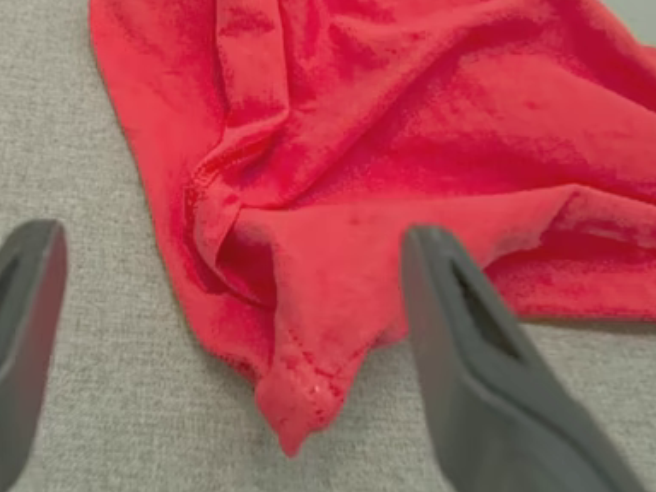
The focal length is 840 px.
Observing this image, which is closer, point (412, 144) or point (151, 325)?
point (151, 325)

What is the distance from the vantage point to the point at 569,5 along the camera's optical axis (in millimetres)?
302

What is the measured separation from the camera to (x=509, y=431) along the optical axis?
80 millimetres

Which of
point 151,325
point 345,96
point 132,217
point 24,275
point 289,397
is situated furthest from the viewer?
point 345,96

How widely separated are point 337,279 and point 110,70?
144mm

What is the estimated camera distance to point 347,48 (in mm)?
300

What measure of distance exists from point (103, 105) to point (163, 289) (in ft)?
0.296

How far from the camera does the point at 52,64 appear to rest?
0.977ft

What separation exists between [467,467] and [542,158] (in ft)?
0.696

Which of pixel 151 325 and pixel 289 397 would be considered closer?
pixel 289 397

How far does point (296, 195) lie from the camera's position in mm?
266

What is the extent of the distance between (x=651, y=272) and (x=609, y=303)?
0.019 m

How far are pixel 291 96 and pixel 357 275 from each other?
11.5cm

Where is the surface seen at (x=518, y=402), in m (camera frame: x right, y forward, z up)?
(0.017, 0.081, -0.014)

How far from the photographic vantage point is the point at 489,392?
83mm

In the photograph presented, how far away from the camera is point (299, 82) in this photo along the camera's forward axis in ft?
0.971

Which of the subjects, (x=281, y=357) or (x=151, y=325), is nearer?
(x=281, y=357)

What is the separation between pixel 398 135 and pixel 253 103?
5.0 centimetres

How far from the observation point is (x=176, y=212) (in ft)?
0.803

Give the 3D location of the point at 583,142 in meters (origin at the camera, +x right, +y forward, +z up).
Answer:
(0.083, 0.285, 0.035)

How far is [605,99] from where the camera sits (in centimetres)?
29.6

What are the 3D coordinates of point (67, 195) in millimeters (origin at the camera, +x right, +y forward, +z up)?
(-80, 247, 16)

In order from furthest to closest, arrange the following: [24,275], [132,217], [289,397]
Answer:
[132,217] > [289,397] > [24,275]
